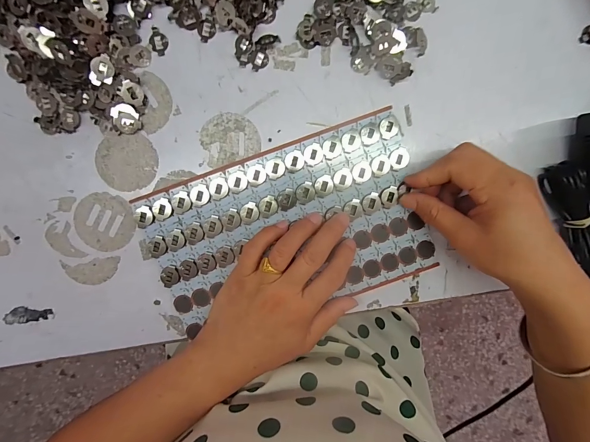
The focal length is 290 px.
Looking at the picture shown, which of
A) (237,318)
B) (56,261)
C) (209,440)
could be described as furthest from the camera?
(56,261)

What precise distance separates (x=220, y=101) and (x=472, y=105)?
231 millimetres

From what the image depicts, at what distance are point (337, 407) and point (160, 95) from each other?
295 millimetres

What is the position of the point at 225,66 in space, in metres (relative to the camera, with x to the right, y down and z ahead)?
(-0.061, -0.135, 0.258)

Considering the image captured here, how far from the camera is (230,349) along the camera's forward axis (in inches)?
9.46

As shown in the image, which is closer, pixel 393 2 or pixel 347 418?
pixel 347 418

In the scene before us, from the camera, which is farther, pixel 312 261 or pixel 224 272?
pixel 224 272

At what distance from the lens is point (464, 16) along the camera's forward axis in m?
0.261

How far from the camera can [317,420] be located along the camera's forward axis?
0.692 feet

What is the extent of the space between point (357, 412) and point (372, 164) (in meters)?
0.201

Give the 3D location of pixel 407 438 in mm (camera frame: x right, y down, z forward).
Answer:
(80, 154, 210)

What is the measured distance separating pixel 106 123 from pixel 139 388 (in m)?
0.233

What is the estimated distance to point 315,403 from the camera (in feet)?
0.744

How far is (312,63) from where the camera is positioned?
0.861 feet

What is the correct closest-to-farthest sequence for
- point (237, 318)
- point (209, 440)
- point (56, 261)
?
point (209, 440) → point (237, 318) → point (56, 261)

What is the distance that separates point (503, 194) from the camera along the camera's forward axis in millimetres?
210

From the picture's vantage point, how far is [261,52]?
25.8cm

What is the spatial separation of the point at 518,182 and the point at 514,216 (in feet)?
0.082

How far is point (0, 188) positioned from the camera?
264mm

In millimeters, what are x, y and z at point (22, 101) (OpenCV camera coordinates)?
(-230, -101, 249)

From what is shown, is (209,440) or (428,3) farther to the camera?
(428,3)

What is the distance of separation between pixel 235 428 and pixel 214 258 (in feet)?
0.439

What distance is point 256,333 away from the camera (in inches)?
9.39
